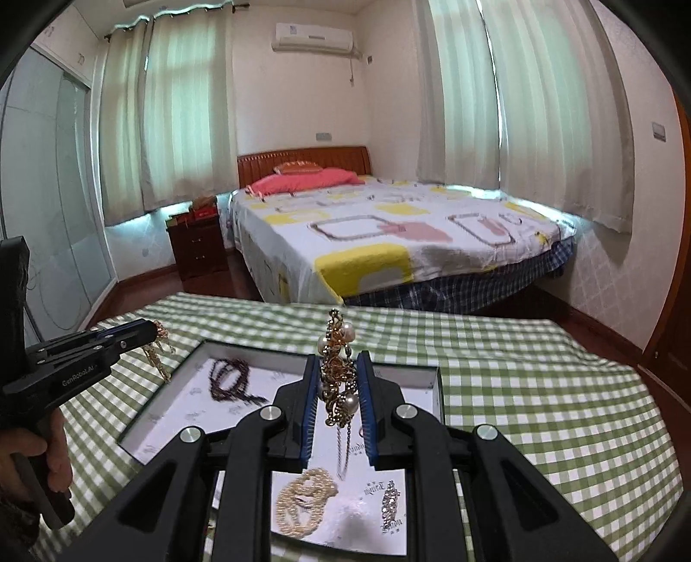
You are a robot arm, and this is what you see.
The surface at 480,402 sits 26.7 cm from the camera.
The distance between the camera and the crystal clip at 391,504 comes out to 17.6 cm.
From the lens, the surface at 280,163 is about 226.4 cm away.
